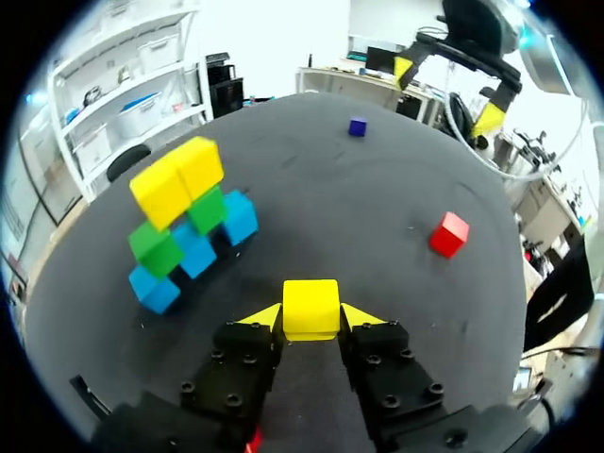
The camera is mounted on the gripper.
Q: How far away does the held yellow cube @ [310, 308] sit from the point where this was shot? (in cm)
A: 10.3 cm
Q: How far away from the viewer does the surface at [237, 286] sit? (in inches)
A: 5.8 in
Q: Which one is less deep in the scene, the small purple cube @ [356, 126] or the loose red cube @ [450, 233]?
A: the loose red cube
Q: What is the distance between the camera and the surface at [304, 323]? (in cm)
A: 9.7 cm
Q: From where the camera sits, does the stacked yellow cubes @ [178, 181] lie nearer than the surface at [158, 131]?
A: yes
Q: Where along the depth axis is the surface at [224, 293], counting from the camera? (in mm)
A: 142 mm
